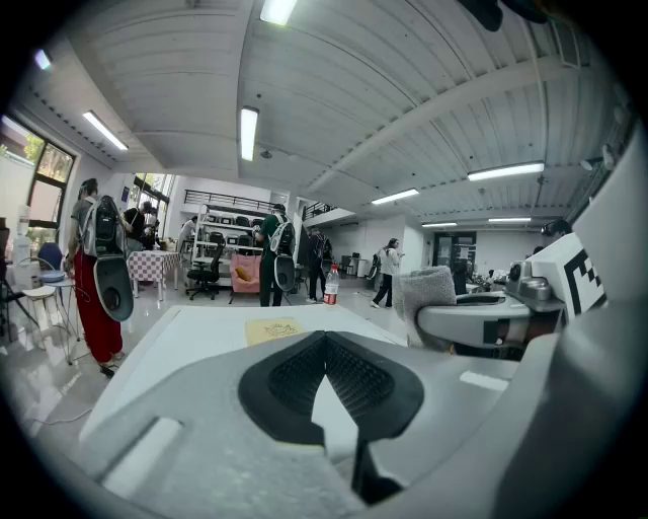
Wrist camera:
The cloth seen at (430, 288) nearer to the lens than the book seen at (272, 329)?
yes
